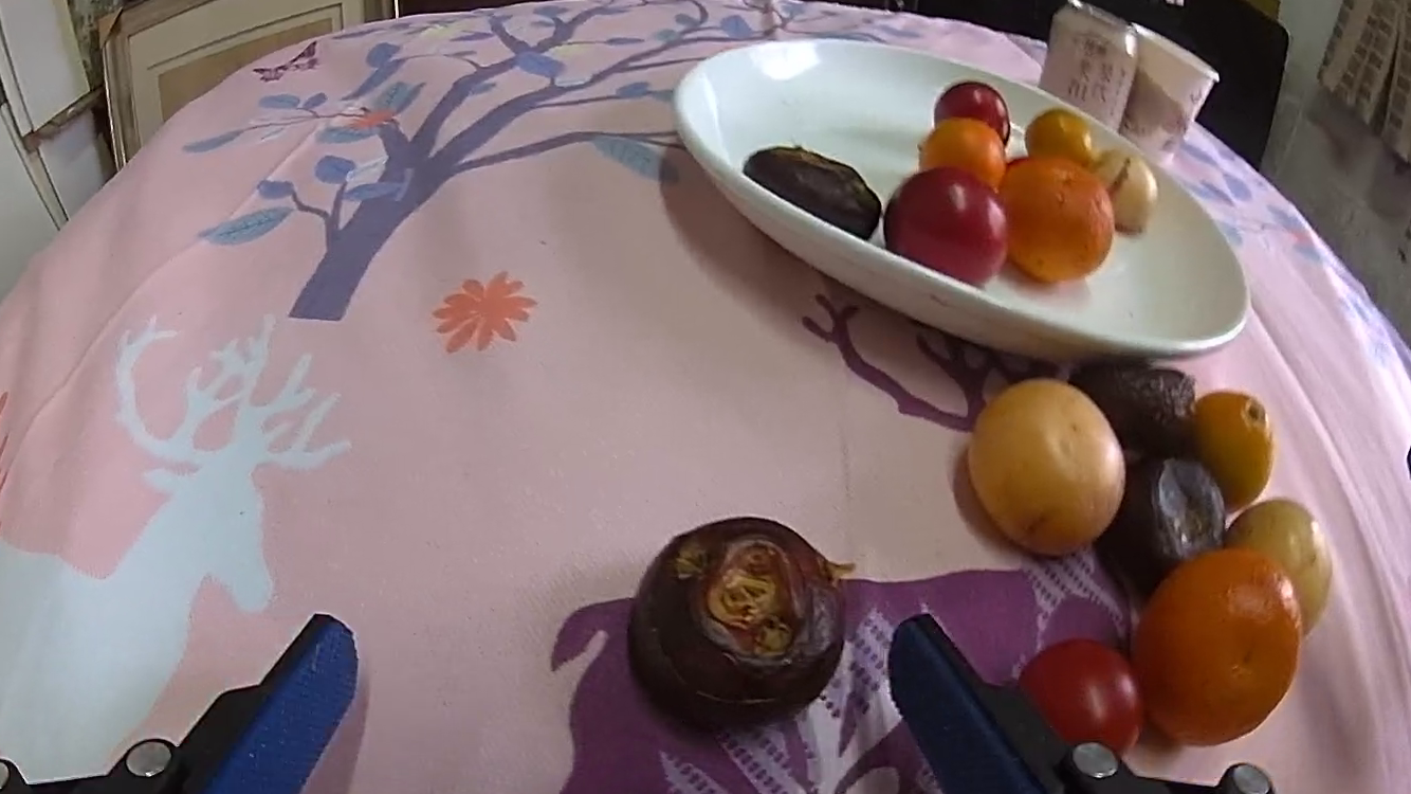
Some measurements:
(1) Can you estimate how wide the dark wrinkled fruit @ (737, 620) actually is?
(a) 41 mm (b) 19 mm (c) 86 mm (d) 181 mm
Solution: a
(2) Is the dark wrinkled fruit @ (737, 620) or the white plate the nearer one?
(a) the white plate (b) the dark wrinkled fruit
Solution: b
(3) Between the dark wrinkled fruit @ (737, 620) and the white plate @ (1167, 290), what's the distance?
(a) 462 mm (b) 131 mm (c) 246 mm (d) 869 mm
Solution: c
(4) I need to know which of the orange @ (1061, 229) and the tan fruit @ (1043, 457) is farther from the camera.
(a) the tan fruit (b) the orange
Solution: b
